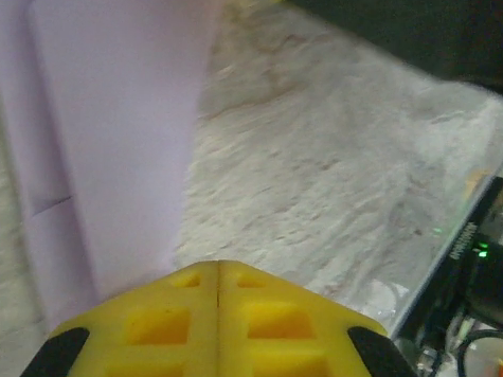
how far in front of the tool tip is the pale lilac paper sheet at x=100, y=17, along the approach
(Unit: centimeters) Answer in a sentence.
Depth-wise, along the approach, the pale lilac paper sheet at x=100, y=17 lies in front of the fingers by 2.3 cm.
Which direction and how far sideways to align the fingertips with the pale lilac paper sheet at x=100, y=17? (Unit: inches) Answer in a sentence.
The lateral move that lines the hand up with the pale lilac paper sheet at x=100, y=17 is 1.0 in to the left.
